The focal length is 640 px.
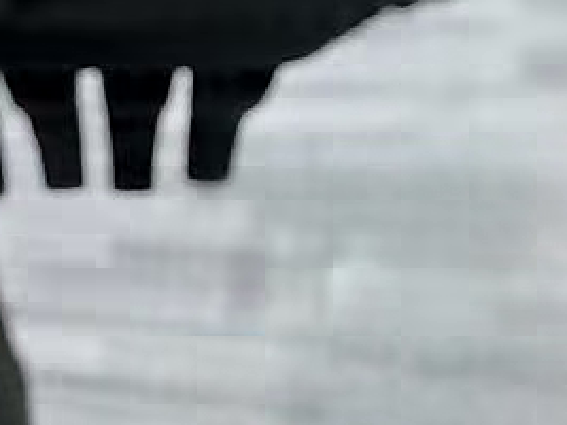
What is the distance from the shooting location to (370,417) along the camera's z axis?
0.57 meters

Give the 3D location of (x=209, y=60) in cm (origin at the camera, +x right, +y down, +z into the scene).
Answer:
(-0.8, -1.7, 7.0)

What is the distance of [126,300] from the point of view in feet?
2.01

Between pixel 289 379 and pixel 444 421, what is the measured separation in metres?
0.12

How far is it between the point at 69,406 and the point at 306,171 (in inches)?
12.62

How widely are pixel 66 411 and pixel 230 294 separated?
0.19 meters

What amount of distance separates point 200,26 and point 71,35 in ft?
0.04

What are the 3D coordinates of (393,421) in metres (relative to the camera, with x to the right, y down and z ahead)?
(0.086, 0.172, 0.573)

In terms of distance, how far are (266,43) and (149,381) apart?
0.57 meters

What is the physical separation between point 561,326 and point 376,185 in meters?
0.18

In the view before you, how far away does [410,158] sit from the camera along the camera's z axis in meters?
0.62

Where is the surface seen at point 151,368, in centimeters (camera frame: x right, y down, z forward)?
(-12.3, 14.7, 59.6)

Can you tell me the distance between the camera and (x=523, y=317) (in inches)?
23.09

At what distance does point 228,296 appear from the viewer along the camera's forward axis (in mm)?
605

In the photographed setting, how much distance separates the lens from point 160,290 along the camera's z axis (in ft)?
2.00

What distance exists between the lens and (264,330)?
23.45 inches

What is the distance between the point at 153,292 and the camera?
24.06 inches

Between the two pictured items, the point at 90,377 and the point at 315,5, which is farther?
the point at 90,377

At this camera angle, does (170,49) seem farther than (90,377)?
No

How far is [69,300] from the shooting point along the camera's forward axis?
24.29 inches

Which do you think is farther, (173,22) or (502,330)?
(502,330)
